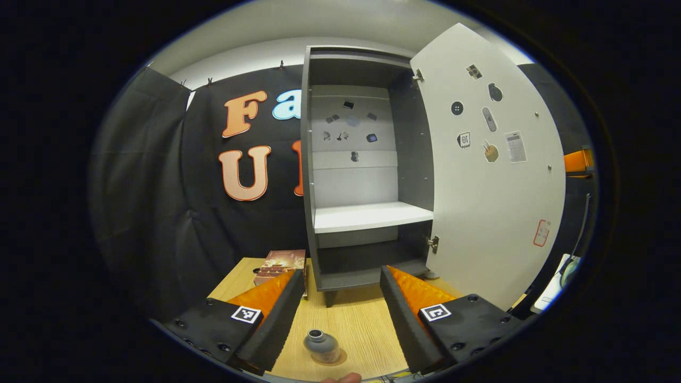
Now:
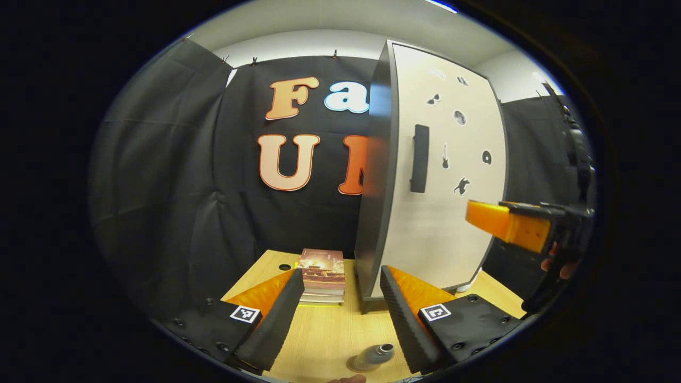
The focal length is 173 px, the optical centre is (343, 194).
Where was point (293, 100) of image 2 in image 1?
[245, 115]
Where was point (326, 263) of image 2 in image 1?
[288, 261]
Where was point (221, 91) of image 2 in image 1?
[182, 115]
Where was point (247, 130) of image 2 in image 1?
[208, 149]
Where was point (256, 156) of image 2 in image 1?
[219, 172]
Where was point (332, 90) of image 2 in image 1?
[279, 101]
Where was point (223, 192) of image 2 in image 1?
[195, 210]
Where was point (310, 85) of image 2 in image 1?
[259, 99]
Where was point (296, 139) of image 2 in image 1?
[250, 152]
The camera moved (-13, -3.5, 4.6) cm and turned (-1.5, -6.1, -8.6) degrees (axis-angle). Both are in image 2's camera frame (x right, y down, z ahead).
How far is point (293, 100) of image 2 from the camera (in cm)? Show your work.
In image 1: (245, 115)
Lens distortion: too large to triangulate
Depth by eye: about 76.8 cm
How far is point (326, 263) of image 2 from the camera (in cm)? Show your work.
In image 1: (288, 261)
Lens distortion: too large to triangulate
Depth by eye: about 58.8 cm
